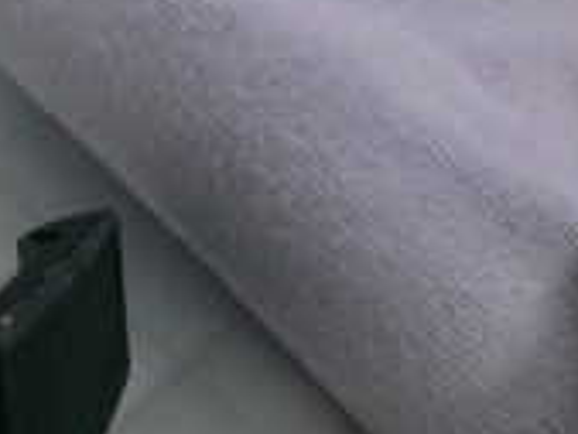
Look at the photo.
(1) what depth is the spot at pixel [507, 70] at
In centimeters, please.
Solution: 13.4 centimeters
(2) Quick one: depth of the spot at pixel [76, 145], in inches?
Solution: 5.2 inches
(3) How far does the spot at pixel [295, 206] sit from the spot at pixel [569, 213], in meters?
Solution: 0.036 meters
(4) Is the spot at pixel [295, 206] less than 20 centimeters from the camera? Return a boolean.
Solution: true
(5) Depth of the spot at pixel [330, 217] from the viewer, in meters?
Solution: 0.088 meters
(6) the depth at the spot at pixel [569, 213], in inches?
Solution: 3.8 inches
